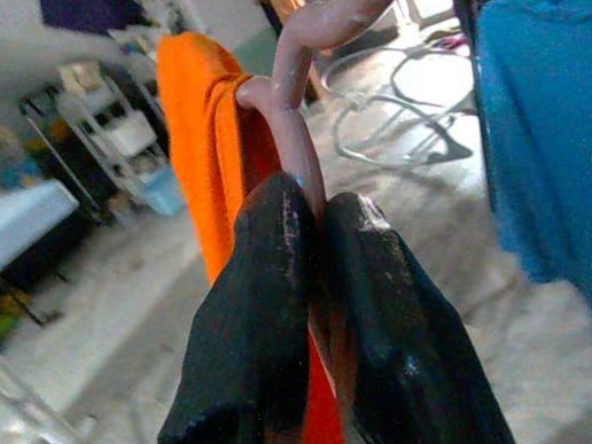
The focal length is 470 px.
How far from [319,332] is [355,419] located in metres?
0.021

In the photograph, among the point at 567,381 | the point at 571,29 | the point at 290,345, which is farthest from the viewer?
the point at 567,381

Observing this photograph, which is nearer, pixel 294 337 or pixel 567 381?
pixel 294 337

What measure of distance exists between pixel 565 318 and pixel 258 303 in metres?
1.078

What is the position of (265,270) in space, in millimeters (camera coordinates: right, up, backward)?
(-4, -7, -66)

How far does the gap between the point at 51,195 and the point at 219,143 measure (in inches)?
24.22

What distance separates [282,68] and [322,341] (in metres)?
0.054

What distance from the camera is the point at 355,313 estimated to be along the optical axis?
0.218 ft

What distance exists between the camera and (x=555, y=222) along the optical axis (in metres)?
0.558

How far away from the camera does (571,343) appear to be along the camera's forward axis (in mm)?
926

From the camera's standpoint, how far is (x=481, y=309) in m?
1.082

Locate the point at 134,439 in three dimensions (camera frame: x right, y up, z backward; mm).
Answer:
(-427, -576, -1230)

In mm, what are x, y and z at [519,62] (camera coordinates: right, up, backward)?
(237, 170, -497)

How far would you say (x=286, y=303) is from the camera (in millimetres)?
63

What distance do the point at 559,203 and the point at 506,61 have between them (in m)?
0.181

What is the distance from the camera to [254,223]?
0.247 ft

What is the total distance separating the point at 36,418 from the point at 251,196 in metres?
1.108

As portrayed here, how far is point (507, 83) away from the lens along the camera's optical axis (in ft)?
1.673

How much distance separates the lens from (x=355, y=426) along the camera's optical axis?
0.225 ft

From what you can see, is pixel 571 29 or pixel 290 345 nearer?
pixel 290 345

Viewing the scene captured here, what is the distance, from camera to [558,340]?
37.13 inches

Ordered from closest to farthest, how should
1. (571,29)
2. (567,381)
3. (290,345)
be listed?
(290,345) → (571,29) → (567,381)
